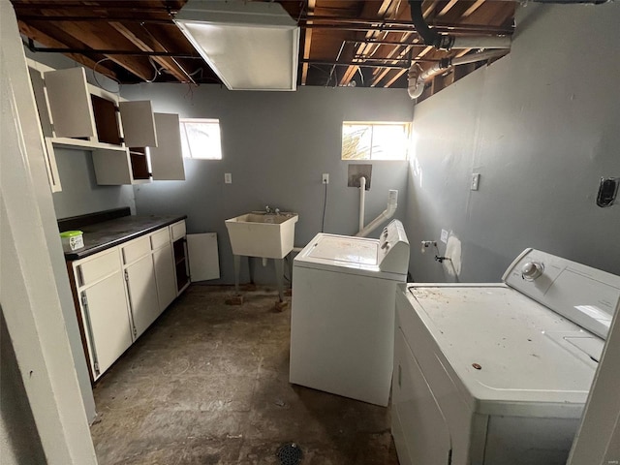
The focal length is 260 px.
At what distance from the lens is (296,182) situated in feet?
9.59

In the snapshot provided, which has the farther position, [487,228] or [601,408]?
[487,228]

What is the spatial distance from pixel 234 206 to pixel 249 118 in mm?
968

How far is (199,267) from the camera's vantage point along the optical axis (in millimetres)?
2990

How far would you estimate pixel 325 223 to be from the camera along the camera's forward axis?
9.89 ft

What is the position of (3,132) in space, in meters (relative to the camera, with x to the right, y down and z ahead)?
(-0.39, -0.13, 0.33)

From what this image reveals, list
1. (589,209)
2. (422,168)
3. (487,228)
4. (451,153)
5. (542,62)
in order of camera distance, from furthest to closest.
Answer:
1. (422,168)
2. (451,153)
3. (487,228)
4. (542,62)
5. (589,209)

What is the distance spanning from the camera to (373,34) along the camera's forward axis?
5.84ft

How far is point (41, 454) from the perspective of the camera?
14.2 inches

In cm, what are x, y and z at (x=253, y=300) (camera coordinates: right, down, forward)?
(-61, 74, 282)

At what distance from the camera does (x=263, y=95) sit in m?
2.74

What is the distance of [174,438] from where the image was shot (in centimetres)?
137

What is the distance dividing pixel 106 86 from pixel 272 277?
2553 mm

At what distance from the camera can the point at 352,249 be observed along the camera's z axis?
1.80 meters

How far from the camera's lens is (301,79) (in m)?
2.66

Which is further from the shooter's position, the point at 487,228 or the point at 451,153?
the point at 451,153

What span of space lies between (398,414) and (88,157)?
9.91 feet

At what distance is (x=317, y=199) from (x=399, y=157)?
1.04 m

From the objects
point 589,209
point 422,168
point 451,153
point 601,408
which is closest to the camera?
point 601,408

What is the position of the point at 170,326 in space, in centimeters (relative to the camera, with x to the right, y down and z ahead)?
(-126, 85, 234)

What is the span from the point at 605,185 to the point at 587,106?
33 cm

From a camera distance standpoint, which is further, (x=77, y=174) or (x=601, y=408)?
(x=77, y=174)

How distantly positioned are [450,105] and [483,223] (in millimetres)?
1012
